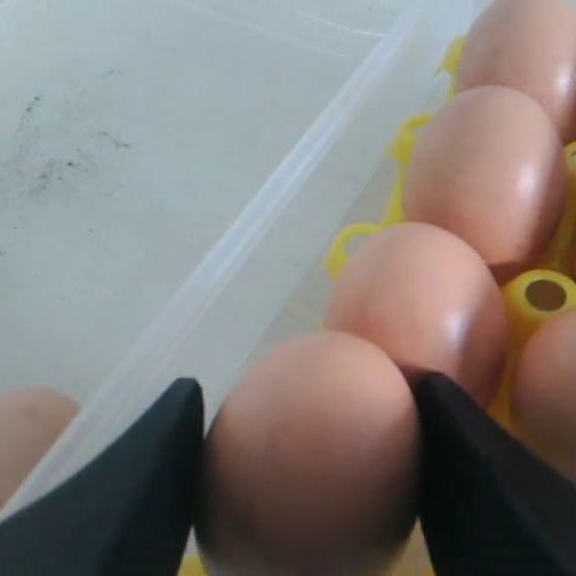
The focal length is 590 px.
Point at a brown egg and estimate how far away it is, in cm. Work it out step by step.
Location: (311, 467)
Endpoints: (205, 452), (419, 454)
Size in pixels = √((419 − 205)² + (454 − 452)²) = 214 px
Actual size ≈ 3.6 cm
Depth = focal length × actual size / size in pixels = 590 × 3.6 / 214 = 9.9 cm
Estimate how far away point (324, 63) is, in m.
0.266
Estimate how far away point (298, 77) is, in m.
0.262
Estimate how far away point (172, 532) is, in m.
0.093
